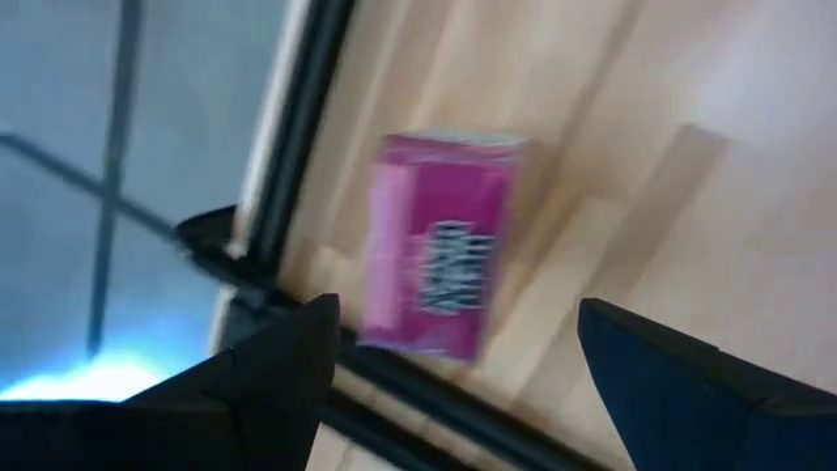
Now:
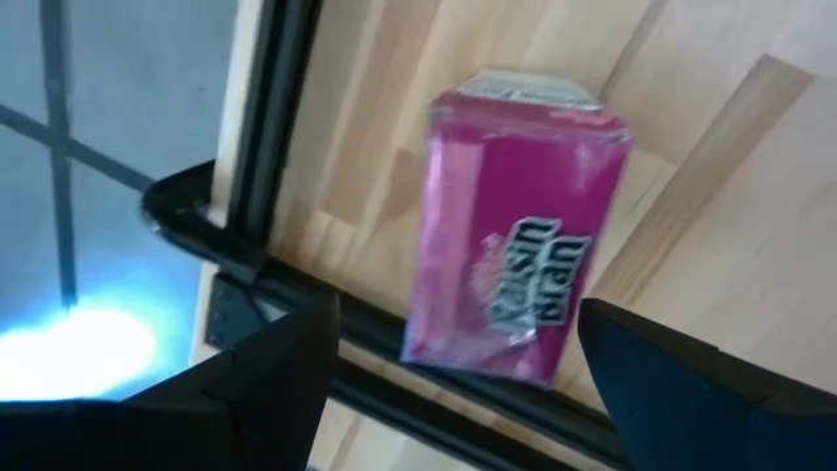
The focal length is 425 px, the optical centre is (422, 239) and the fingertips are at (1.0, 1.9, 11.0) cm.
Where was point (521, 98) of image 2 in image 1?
[449, 138]
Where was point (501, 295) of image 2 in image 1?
[429, 283]
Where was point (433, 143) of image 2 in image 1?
[379, 167]
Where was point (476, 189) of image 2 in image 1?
[411, 200]
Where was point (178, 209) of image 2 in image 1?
[204, 240]
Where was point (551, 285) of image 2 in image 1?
[467, 275]
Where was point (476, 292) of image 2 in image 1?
[410, 281]
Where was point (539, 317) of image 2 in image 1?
[460, 301]
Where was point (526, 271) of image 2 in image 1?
[447, 263]
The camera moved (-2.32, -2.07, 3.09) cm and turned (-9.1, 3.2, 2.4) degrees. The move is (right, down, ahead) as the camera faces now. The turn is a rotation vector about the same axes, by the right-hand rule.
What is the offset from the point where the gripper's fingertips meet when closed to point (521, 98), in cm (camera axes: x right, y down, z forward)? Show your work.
Match in image 1: (449, 138)
Lens distortion: small
Corrected for the turn = (449, 138) rotated by (9.1, -3.2, -2.4) degrees = (420, 63)
Parallax in x = 420 - 521 = -101 px
Pixels from centre = 420 - 422 = -2 px
Depth = (focal length · move right - pixels from centre · move ahead) / parallax = (425 · (-2.32) - (-2) · 3.09) / (-101) = (-986 - (-6.18)) / (-101) = -979.82 / (-101) = 9.7 cm
Right of the camera = (x - centre x) · depth / focal length = (521 - 422) · 9.7 / 425 = 2.3 cm
Down from the camera = (y - centre y) · depth / focal length = (98 - 239) · 9.7 / 425 = -3.2 cm
Offset = (right, down, depth) - fingertips = (2.3, -3.2, 9.7) - (1.0, 1.9, 11.0) = (1.3, -5.1, -1.3) cm
Between the fingers? no
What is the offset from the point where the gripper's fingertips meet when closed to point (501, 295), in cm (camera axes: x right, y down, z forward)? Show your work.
Match in image 1: (429, 283)
Lens distortion: small
Corrected for the turn = (429, 283) rotated by (9.1, -3.2, -2.4) degrees = (406, 215)
Parallax in x = 406 - 501 = -95 px
Pixels from centre = 406 - 422 = -16 px
Depth = (focal length · move right - pixels from centre · move ahead) / parallax = (425 · (-2.32) - (-16) · 3.09) / (-95) = (-986 - (-49.44)) / (-95) = -936.56 / (-95) = 9.9 cm
Right of the camera = (x - centre x) · depth / focal length = (501 - 422) · 9.9 / 425 = 1.8 cm
Down from the camera = (y - centre y) · depth / focal length = (295 - 239) · 9.9 / 425 = 1.3 cm
Offset = (right, down, depth) - fingertips = (1.8, 1.3, 9.9) - (1.0, 1.9, 11.0) = (0.8, -0.6, -1.1) cm
Between the fingers? yes
